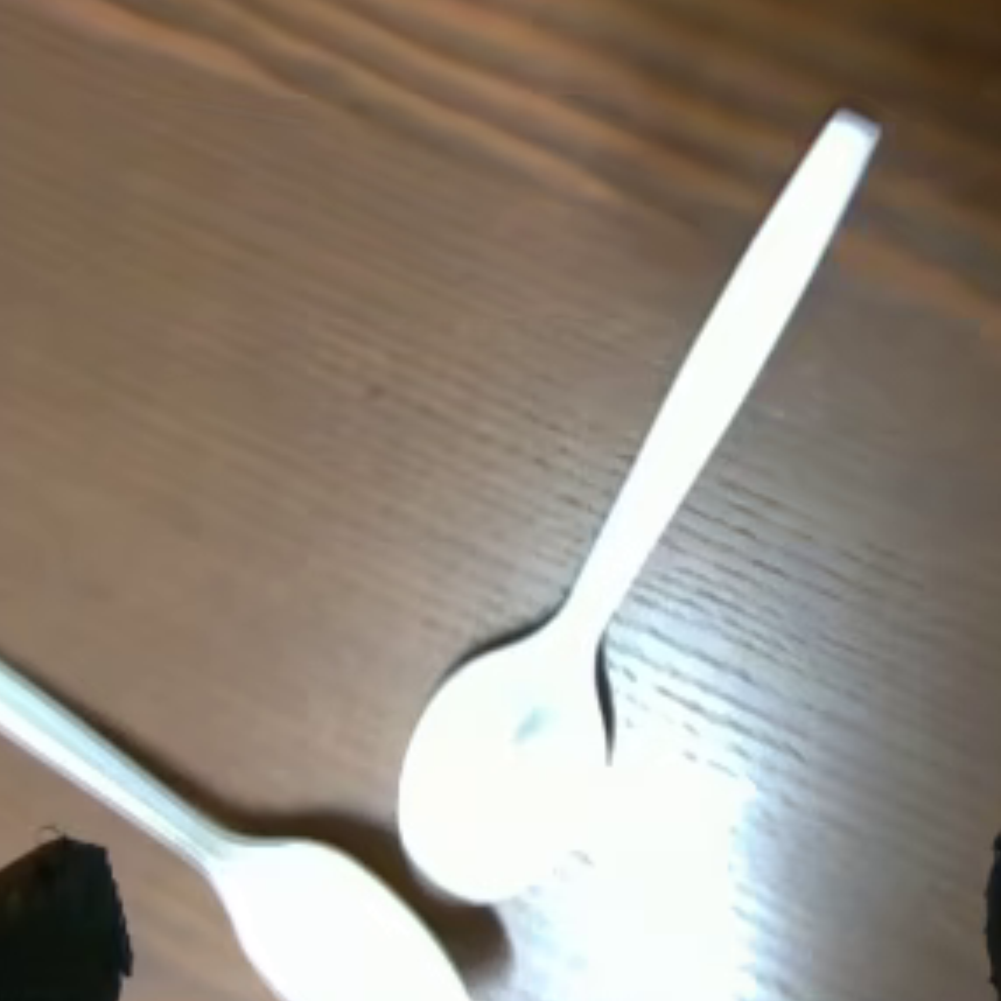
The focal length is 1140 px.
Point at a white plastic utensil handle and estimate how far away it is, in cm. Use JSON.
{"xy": [785, 253], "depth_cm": 19.1}
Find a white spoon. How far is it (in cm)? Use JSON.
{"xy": [341, 950], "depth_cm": 24.1}
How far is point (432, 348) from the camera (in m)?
0.210
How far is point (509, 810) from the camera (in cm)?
22.6
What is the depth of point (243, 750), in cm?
24.0
